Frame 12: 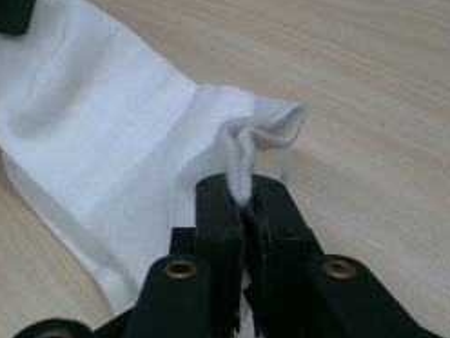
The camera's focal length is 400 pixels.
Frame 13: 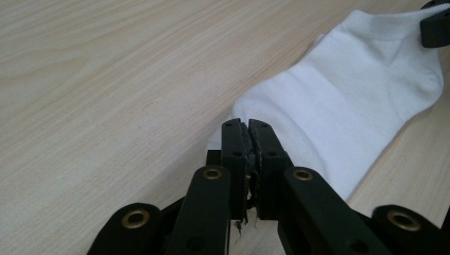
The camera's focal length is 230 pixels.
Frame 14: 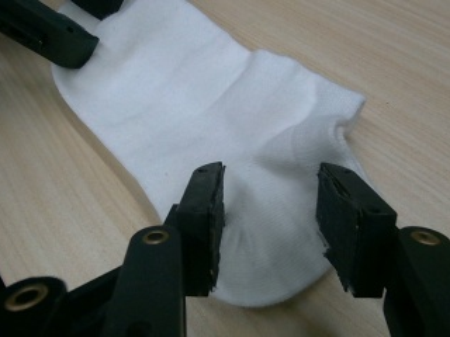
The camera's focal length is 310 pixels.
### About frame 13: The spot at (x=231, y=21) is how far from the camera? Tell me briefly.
Roughly 19.9 cm from the viewpoint.

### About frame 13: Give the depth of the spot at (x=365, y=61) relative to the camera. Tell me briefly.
Maybe 16.3 cm.

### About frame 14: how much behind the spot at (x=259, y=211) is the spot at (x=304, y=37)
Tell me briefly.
It's 6.2 cm deeper.

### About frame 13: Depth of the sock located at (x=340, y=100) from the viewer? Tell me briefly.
Roughly 16.0 cm from the viewpoint.

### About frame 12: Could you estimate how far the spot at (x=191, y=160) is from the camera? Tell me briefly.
Approximately 13.7 cm.

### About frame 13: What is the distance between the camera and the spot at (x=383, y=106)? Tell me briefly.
That's 16.2 cm.

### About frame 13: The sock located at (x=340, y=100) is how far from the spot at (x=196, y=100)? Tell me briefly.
It comes to 10.0 cm.

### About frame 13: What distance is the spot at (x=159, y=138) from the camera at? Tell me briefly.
Estimated at 14.1 cm.

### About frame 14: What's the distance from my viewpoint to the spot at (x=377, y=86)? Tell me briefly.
That's 13.6 cm.

